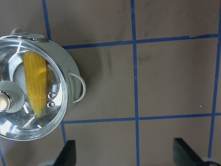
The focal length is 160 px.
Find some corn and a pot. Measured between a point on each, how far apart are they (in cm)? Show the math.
Corn: at (36, 83), depth: about 39.7 cm
Pot: at (67, 65), depth: about 38.2 cm
Gap across the image: about 9.3 cm
Depth gap = 39.7 - 38.2 = 1.5 cm
Distance = sqrt(gap across the image^2 + depth gap^2) = sqrt(9.3^2 + 1.5^2) = 9.4 cm
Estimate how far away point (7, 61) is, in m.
0.41
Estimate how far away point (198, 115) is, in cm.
49.9
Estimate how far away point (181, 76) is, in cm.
47.2
